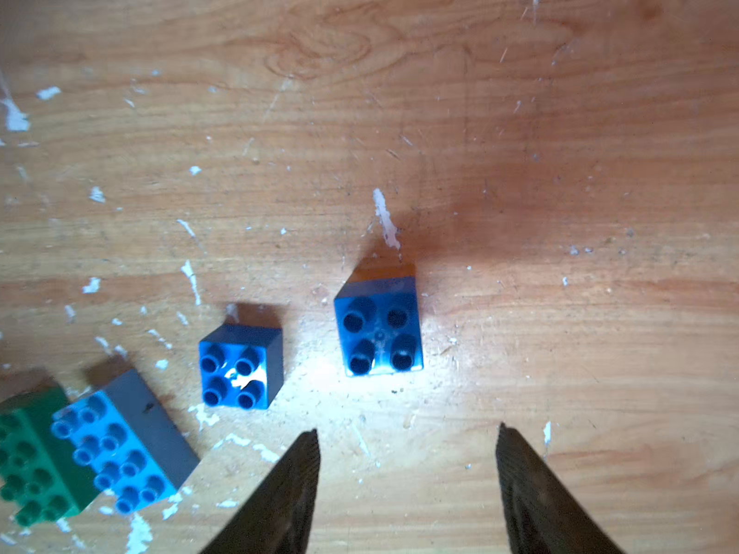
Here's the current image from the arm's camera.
Follow the gripper's pointing line: does it get within 41 millimetres of the dark blue square brick seen at column 376, row 306? True or false?
Answer:
true
In this wrist-cam shot, is the green brick seen at column 50, row 485 on the left or the right side of the fingers?
Answer:
left
If the hand keeps moving straight where it points, how far until the fingertips are level with the green brick seen at column 50, row 485? No need to be exact.
Answer:
35 millimetres
Does the TCP fall short of the dark blue square brick seen at column 376, row 306 after 60 millimetres along its heading? True or false?
Answer:
false
